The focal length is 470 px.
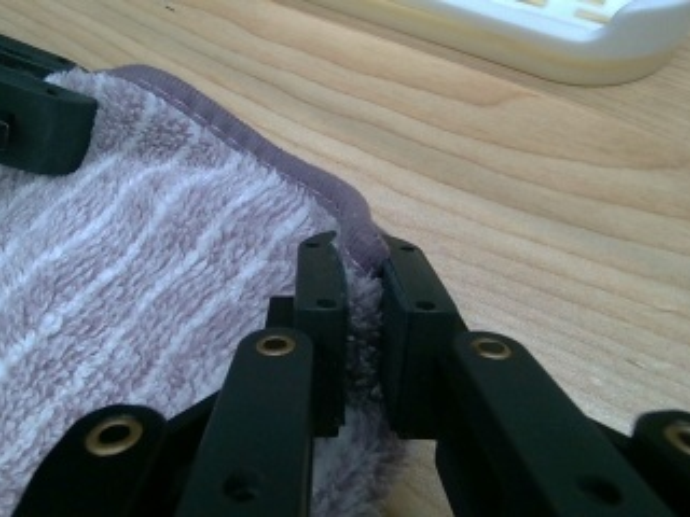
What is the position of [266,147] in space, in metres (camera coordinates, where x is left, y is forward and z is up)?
(0.021, 0.122, 0.029)

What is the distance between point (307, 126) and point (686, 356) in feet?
0.38

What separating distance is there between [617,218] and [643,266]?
0.048 feet

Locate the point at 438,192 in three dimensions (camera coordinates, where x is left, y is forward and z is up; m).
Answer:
(-0.026, 0.133, 0.018)

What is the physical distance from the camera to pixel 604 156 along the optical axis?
5.46 inches

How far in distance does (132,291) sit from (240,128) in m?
0.05

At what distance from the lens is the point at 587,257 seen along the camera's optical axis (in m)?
0.12

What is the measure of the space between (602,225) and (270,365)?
0.10 m

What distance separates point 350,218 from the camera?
0.334ft

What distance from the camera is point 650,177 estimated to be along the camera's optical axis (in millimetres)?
135

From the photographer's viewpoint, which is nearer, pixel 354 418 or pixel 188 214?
pixel 354 418

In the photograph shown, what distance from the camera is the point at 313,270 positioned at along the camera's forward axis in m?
0.09

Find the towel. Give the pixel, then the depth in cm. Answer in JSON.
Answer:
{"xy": [78, 313], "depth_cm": 9.6}

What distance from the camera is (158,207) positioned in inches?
4.40

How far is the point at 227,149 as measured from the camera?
12.3 cm

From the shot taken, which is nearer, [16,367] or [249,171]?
[16,367]

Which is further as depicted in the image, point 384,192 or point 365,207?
point 384,192

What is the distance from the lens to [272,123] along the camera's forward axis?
0.15 m
